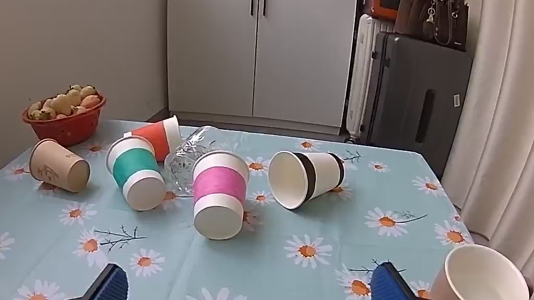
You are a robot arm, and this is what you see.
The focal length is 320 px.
Prompt: Hooking the beige cup at (479, 294) and towing it rightward across the picture would take it which way, toward the centre or away from the centre?
Response: Away from the centre

Prompt: To group a napkin with the beige cup at (479, 294), which side of the photo, right or left, should it be placed on?
Response: Right

Prompt: Making a collage where they overlap and the real depth order is kept, which of the beige cup at (479, 294) or the pink-banded cup at (219, 195) goes in front?
Response: The beige cup

Prompt: To check whether a tray fits between them, you run a ruler from the black-banded cup at (306, 179) toward the pink-banded cup at (219, 195). Which way in the picture does it point, left or right?
Response: Left

Prompt: Consider two claims. First: the beige cup at (479, 294) is farther from the lens than the pink-banded cup at (219, 195). Second: the pink-banded cup at (219, 195) is farther from the lens than the beige cup at (479, 294). Which one is correct, the second claim or the first claim?
Response: The second claim

Prompt: Is the list [the pink-banded cup at (219, 195), the black-banded cup at (306, 179)] already sorted by image x from largest to smallest, with x growing rightward?
Response: No

